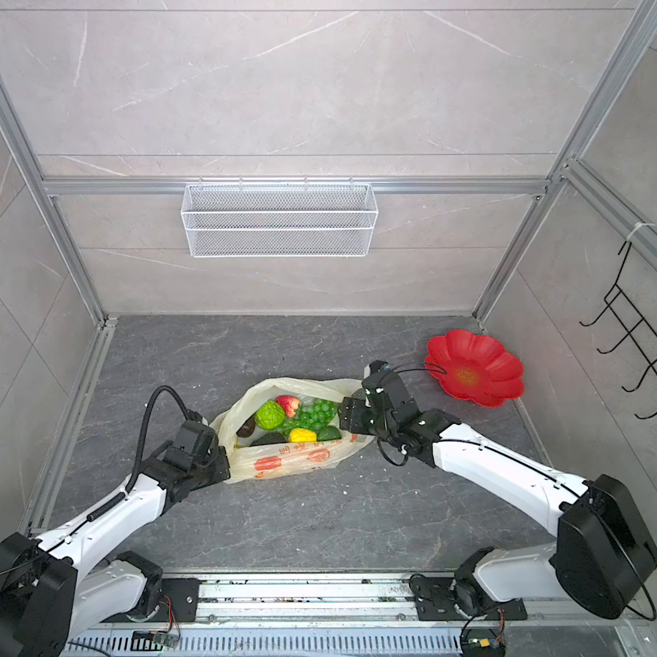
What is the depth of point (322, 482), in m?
0.90
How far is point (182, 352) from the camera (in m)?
1.15
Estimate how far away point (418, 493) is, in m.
0.89
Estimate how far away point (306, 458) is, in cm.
86.1
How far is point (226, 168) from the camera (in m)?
0.92
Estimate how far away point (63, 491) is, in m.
0.89
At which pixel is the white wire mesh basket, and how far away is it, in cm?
(231, 225), 90.1 cm
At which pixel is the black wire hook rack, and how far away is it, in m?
(620, 302), 0.774 m
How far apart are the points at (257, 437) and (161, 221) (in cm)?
59.8
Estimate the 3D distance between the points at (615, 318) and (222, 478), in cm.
82.9
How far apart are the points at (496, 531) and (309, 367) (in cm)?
56.7
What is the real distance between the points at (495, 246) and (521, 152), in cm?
25.3
